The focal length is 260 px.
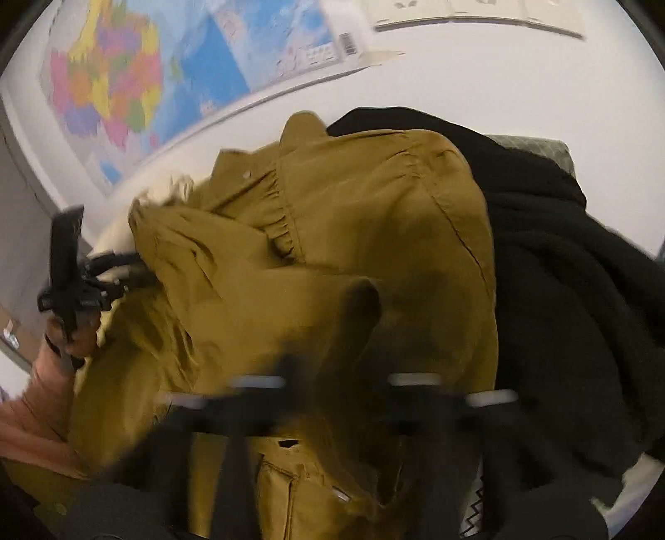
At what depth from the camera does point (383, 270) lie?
0.149 meters

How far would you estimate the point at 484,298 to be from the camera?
113 mm

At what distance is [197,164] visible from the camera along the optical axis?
1.357ft

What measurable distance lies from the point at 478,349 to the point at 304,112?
0.318 metres

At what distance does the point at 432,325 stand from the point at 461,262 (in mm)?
37

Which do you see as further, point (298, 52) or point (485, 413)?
point (298, 52)

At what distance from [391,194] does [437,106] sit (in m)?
0.179

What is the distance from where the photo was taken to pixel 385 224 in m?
0.157

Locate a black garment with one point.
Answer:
(574,291)

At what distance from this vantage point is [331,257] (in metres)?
0.170

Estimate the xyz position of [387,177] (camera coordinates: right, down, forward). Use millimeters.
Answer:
(37, -62, 168)

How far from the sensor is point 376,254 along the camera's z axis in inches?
6.13

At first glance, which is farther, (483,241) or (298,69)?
(298,69)

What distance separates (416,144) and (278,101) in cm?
22.3

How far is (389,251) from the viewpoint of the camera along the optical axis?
15.1 centimetres

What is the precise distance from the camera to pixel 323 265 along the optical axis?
0.171 metres

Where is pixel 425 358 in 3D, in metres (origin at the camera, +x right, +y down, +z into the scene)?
(0.043, 0.043, 0.110)
